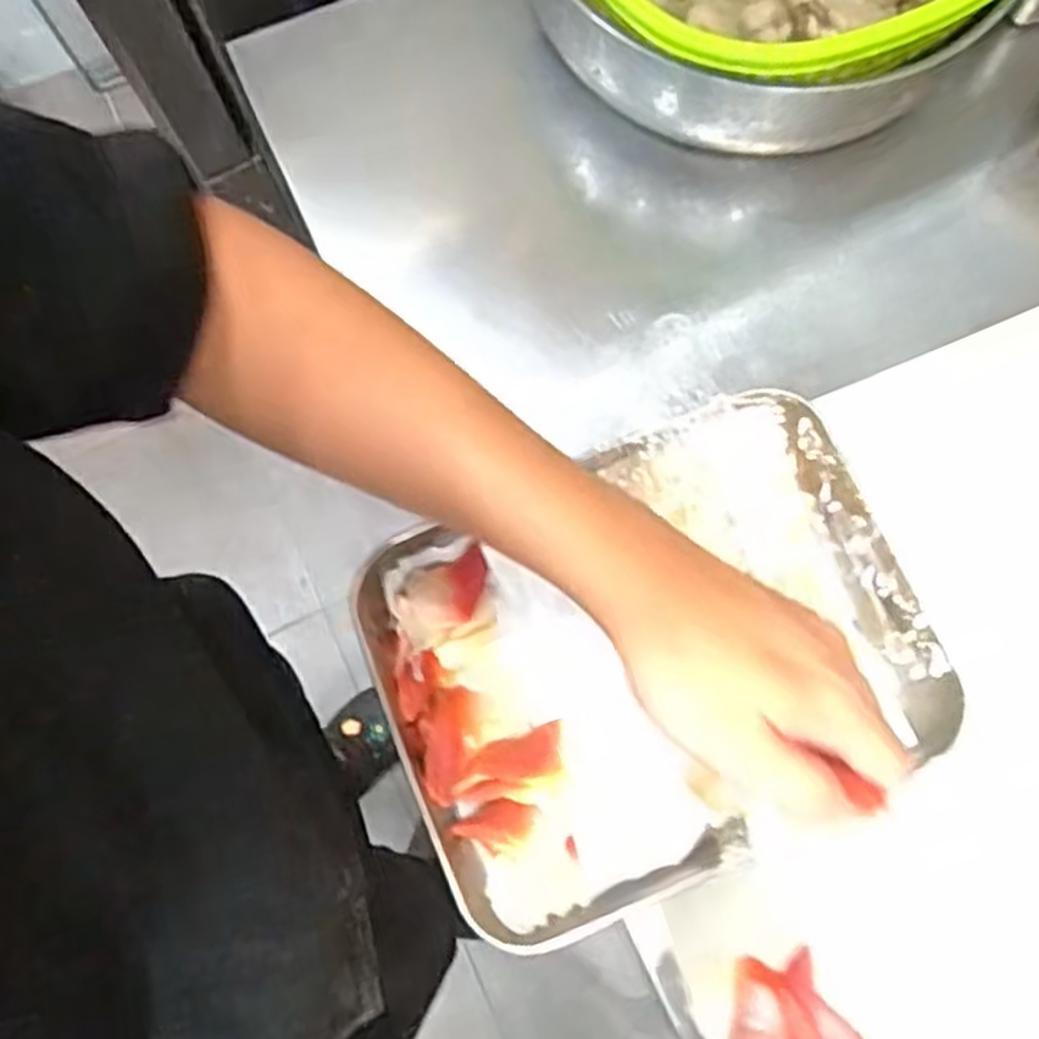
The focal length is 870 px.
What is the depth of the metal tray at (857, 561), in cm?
43.4
